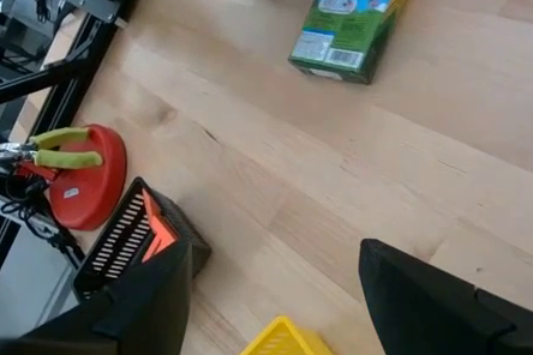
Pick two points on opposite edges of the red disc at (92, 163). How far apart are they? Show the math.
Actual span ≈ 13.8 cm
Edges: (75, 228), (103, 128)
Apparent span = √((103 - 75)² + (228 - 128)²) = 104 px
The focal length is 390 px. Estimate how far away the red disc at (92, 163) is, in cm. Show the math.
Depth = focal length × actual span / apparent span = 390 × 13.8 / 104 = 51.8 cm
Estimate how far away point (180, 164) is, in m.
0.45
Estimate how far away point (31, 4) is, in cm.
255.5
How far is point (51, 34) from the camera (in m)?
2.41
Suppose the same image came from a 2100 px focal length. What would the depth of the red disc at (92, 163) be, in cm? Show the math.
Depth = focal length × actual span / apparent span = 2100 × 13.8 / 104 = 278.7 cm
